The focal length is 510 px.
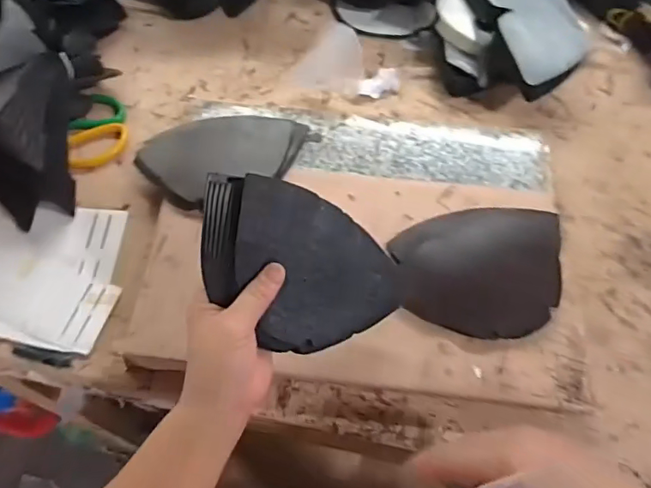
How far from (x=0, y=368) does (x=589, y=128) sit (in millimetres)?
681

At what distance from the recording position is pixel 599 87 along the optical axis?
2.076ft

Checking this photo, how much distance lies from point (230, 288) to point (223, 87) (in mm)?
338

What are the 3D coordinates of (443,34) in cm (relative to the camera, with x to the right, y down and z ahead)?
(14.4, -25.8, 62.5)

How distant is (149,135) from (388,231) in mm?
290

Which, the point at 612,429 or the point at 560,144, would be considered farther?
the point at 560,144

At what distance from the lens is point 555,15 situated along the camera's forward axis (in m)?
0.60

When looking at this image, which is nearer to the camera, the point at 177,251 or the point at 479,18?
the point at 177,251

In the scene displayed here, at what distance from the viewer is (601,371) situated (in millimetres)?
478

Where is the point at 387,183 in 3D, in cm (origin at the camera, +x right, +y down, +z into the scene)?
(6.3, -6.5, 53.9)

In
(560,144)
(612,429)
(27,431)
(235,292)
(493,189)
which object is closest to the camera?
(235,292)

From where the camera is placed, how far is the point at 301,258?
390mm

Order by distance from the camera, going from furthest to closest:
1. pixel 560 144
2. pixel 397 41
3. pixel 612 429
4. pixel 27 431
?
pixel 27 431 → pixel 397 41 → pixel 560 144 → pixel 612 429

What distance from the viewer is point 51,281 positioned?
19.00 inches

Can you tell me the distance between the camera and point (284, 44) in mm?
649

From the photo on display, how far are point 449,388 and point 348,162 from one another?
24.7cm

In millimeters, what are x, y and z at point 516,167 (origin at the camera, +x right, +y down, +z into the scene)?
(201, -82, 553)

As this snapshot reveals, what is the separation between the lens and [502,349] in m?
0.46

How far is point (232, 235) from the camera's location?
0.36 meters

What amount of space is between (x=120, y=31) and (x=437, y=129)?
0.43 metres

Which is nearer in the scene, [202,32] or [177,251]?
[177,251]

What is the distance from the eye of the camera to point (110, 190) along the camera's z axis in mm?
541

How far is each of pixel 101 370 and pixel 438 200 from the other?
1.189 feet
